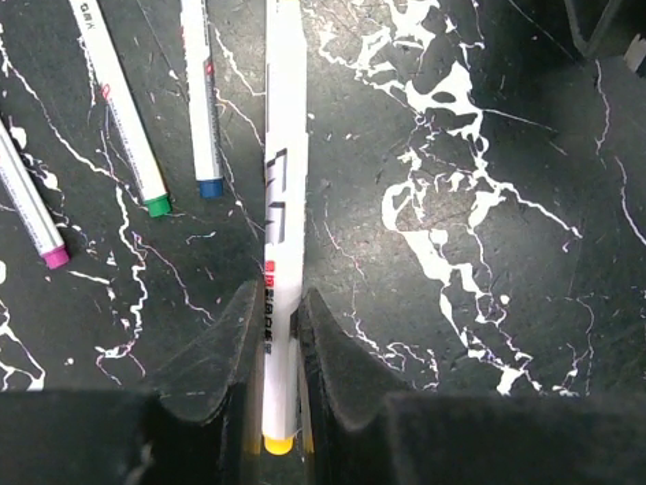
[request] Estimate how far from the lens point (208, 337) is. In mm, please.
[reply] 104 mm or so.
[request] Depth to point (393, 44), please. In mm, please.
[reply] Roughly 220 mm.
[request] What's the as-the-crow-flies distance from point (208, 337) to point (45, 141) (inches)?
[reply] The distance is about 6.2 in.
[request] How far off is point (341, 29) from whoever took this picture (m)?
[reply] It's roughly 0.216 m from the lens.
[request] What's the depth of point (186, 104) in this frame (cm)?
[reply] The depth is 21.7 cm.
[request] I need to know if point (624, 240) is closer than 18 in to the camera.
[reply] Yes
